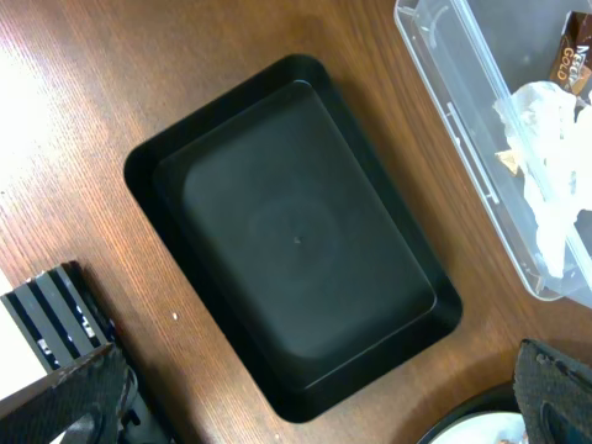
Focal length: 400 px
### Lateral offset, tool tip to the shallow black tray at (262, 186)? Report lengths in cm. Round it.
Left: 6 cm

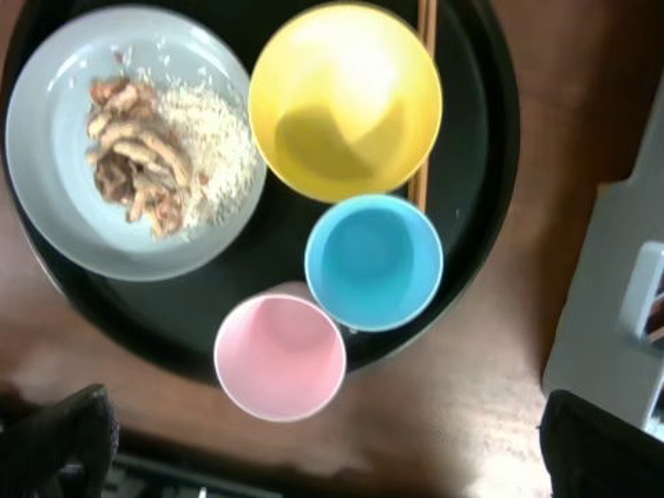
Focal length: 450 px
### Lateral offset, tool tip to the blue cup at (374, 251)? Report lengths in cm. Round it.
Right: 3 cm

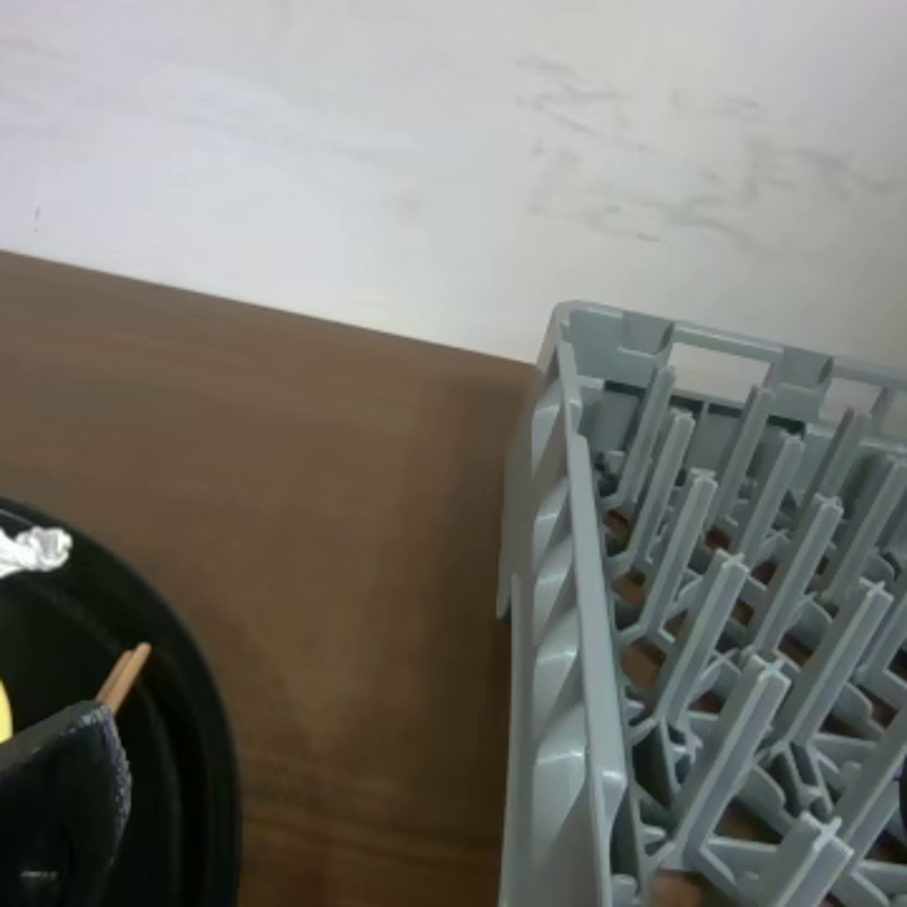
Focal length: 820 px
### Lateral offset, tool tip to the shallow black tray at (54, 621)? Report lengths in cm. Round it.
Left: 17 cm

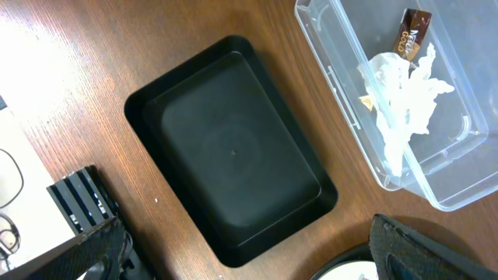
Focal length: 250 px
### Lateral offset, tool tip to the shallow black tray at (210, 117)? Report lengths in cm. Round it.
Left: 6 cm

